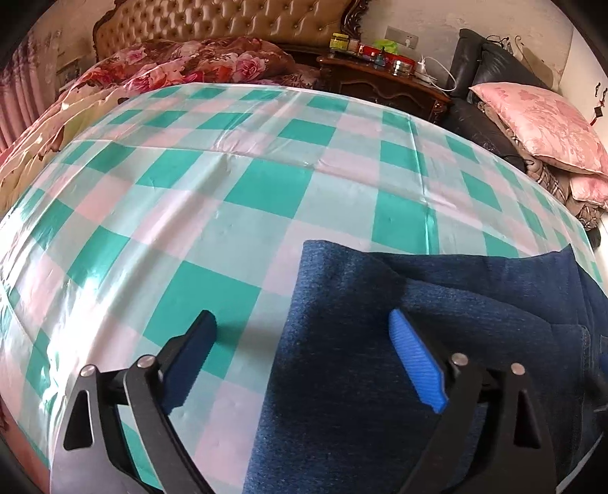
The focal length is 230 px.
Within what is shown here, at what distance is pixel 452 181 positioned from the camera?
0.743 feet

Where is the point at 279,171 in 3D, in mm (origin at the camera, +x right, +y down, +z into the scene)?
(-21, -70, 198)

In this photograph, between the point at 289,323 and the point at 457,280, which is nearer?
the point at 289,323

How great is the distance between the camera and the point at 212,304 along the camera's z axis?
12.7 cm

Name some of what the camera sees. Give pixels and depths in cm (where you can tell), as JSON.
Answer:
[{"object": "dark wooden nightstand", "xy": [380, 79], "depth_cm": 71.6}, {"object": "tufted headboard", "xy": [227, 22]}]

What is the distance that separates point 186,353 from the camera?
77 millimetres

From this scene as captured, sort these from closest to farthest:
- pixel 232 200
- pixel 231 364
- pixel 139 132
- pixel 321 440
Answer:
pixel 321 440, pixel 231 364, pixel 232 200, pixel 139 132

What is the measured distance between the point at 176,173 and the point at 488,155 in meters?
0.488

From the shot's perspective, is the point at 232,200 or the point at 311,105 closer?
the point at 232,200

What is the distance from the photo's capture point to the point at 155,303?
122 millimetres

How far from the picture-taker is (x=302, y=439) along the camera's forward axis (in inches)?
3.02

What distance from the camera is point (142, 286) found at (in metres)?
0.127

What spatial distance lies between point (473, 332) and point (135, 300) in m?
0.204

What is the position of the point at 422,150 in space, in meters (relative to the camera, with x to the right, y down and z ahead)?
(0.154, -0.130, 0.258)

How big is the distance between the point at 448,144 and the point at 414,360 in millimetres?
354

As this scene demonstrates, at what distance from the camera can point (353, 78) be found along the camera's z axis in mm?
737

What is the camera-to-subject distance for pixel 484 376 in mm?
52

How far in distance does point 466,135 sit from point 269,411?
86.2cm
